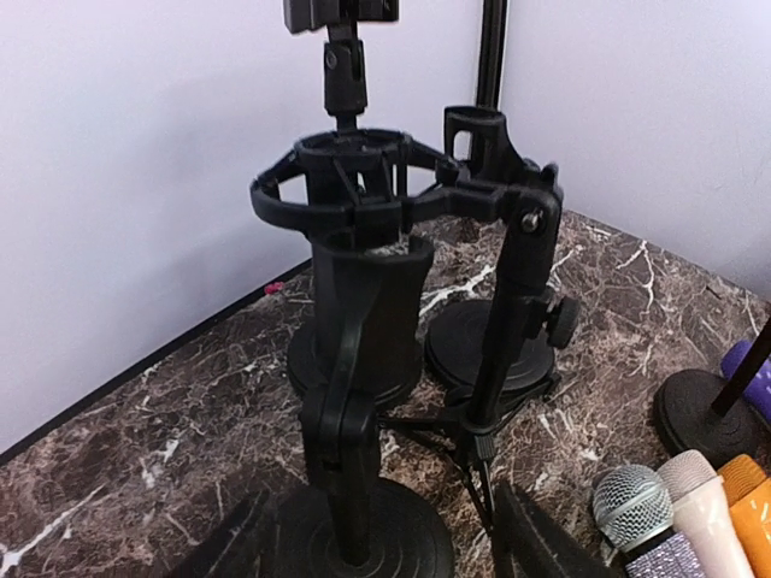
> Which side should I shove the microphone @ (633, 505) from, right or left, so it slides out of the frame across the closer side edge?
left
> If you cut the picture in two and binned the half with the microphone, which half, right or left, did you bin?
right
